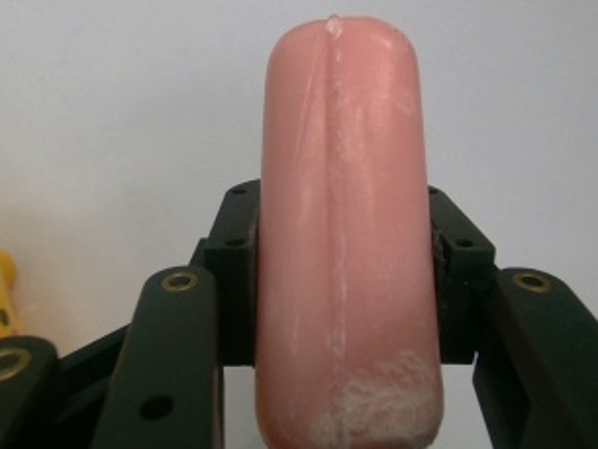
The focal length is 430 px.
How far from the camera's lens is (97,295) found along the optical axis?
18.3 centimetres

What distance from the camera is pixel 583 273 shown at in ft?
0.687

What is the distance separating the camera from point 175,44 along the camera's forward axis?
0.784 feet

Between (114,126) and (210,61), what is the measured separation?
0.209 feet

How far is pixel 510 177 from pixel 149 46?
0.210 m

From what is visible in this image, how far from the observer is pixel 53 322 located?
177 millimetres

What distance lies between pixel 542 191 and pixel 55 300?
0.242 metres

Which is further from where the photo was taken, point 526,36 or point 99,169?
point 526,36

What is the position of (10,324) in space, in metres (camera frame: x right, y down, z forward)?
(-0.090, 0.031, 0.133)

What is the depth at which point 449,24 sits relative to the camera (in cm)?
26.3

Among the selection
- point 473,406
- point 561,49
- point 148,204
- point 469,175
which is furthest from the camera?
point 561,49

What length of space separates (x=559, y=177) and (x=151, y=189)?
21.4 centimetres

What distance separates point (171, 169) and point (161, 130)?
0.078 ft

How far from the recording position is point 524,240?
213 millimetres

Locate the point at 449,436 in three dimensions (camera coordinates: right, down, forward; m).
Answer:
(0.063, 0.088, 0.175)

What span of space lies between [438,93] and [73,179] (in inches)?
7.81

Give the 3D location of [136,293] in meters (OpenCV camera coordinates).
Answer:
(-0.071, 0.030, 0.185)

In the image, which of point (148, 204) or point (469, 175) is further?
point (469, 175)

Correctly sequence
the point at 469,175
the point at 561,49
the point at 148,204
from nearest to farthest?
the point at 148,204, the point at 469,175, the point at 561,49

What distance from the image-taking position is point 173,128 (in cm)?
21.8

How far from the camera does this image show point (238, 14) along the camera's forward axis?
0.826 ft

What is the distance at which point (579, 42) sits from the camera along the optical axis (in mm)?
268
